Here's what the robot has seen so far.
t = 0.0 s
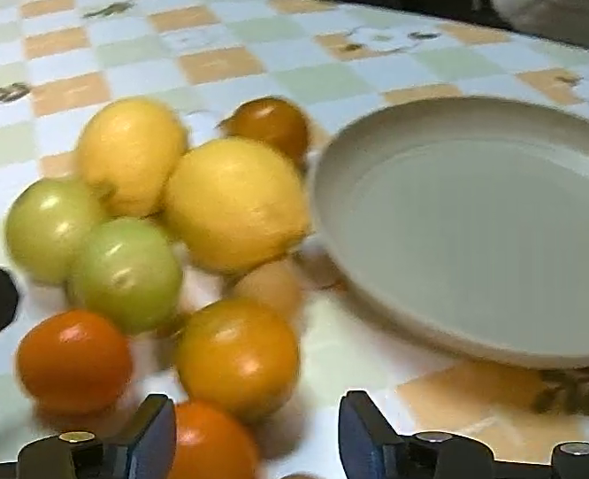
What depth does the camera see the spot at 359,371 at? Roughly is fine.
About 25cm
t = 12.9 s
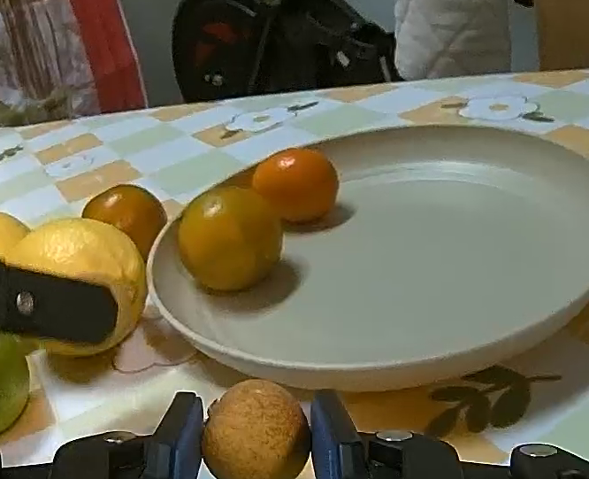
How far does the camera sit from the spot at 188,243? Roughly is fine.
About 26cm
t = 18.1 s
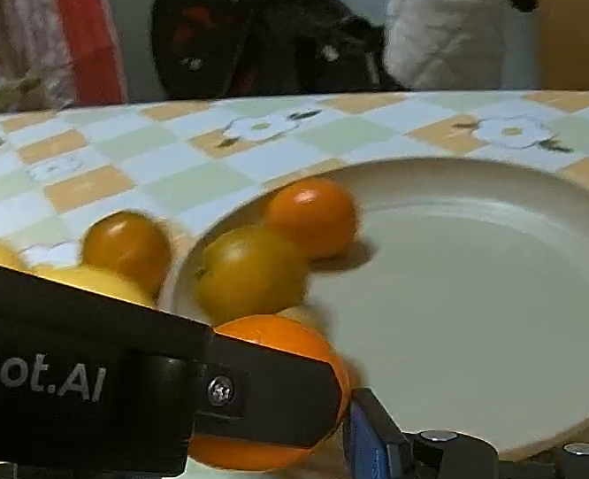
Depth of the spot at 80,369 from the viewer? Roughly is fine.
About 6cm
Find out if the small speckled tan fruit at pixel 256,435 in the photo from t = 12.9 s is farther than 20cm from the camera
Nope
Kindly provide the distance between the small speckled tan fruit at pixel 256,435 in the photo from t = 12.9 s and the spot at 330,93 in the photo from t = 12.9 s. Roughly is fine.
About 44cm
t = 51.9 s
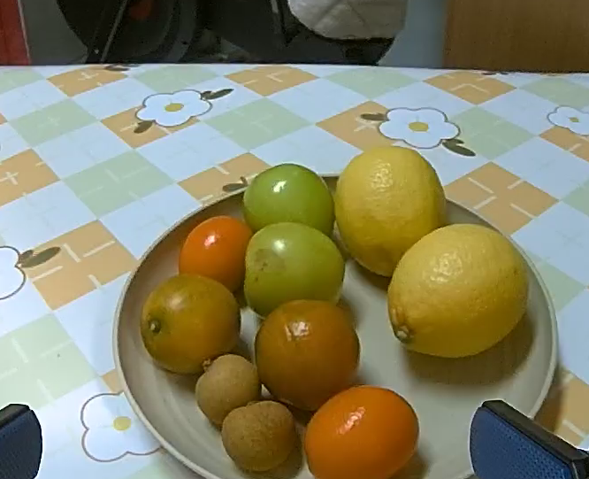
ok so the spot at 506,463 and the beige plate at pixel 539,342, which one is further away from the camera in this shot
The beige plate at pixel 539,342
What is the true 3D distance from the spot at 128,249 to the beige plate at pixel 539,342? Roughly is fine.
About 22cm
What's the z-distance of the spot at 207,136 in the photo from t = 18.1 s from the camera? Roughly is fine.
About 48cm
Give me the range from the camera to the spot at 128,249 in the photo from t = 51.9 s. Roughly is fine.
About 36cm
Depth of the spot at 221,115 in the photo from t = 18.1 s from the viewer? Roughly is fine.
About 52cm
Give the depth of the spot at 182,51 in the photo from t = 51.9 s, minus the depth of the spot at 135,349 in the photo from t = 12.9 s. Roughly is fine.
108cm
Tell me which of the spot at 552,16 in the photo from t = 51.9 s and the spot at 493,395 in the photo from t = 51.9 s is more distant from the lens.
The spot at 552,16 in the photo from t = 51.9 s
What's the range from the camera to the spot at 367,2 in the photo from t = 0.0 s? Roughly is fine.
About 134cm
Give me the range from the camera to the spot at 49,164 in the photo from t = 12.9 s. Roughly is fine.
About 51cm
